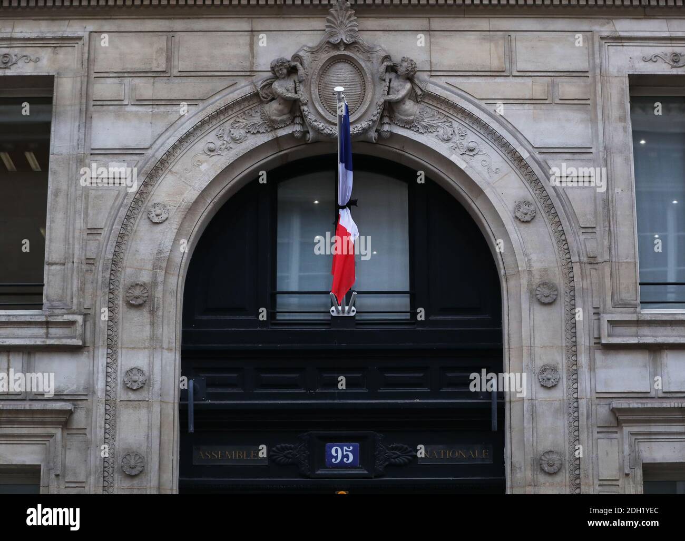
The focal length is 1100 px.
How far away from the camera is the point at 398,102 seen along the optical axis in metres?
15.1

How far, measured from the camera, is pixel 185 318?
15203 mm

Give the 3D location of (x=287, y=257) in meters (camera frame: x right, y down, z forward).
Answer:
(-0.78, -0.19, 15.64)

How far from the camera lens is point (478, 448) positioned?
14.9 meters

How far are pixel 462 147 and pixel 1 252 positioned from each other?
260 inches

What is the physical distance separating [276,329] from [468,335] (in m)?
2.64

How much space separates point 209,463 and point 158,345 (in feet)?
5.80

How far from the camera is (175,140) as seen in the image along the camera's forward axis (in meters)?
15.0

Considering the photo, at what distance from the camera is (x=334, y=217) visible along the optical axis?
51.5 ft

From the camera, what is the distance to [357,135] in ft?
49.4

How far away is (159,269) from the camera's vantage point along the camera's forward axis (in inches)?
580

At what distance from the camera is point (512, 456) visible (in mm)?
14469

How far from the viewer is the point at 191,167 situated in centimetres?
1503

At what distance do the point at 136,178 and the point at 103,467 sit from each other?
389 cm

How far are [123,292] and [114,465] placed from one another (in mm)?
2291

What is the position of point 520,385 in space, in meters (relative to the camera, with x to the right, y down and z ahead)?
(2.35, 1.52, 14.52)

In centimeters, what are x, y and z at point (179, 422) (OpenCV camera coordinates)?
(-220, 205, 1481)

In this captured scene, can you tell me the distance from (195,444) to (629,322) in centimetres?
605
